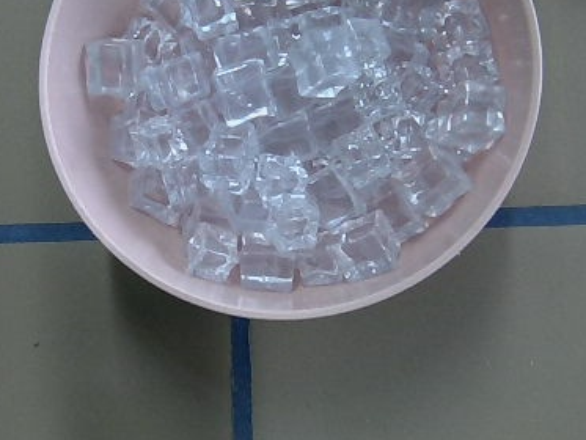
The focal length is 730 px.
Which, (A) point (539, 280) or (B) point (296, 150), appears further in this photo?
(A) point (539, 280)

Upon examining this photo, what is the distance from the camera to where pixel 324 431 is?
36.9 cm

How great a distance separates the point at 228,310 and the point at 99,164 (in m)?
0.092

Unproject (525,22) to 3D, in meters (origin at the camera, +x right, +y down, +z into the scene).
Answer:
(0.094, -0.080, 0.304)

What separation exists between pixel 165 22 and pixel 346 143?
101mm

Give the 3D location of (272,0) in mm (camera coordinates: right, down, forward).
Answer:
(-10, -100, 336)

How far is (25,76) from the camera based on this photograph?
0.396 meters

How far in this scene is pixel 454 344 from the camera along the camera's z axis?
37.3 centimetres

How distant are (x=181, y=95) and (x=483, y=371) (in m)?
0.202

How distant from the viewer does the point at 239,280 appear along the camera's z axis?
323mm

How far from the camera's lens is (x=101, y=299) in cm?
38.0

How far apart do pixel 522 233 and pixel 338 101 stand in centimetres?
12.5

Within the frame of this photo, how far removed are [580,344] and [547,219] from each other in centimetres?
6.5

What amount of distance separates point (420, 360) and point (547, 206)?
102 millimetres

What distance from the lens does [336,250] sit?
32.2 centimetres

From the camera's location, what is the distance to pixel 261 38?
331 millimetres

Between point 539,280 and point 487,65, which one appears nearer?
point 487,65

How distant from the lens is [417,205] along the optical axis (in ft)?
1.062

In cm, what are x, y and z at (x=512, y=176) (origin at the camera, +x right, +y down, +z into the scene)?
(8.5, -1.7, 28.9)

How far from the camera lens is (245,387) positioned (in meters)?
0.372

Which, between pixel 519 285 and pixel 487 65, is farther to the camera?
pixel 519 285
